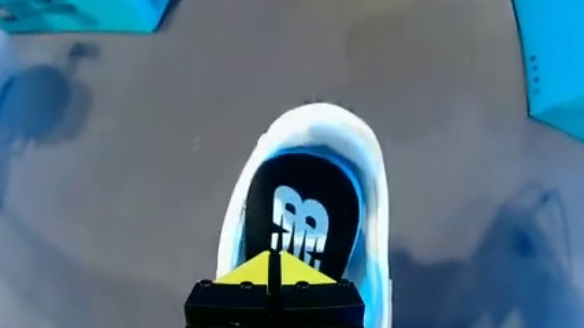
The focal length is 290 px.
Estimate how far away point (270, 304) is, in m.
0.075
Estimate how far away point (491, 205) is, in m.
0.210
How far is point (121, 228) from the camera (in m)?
0.234
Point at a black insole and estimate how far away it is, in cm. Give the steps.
Location: (301, 204)
Opposite edges: (246, 199), (358, 224)
Size in pixels = √((358 - 246)² + (224 - 199)²) = 115 px
Physical size ≈ 5.7 cm
Distance from the camera = focal length · physical size / size in pixels = 290 · 5.7 / 115 = 14.4 cm
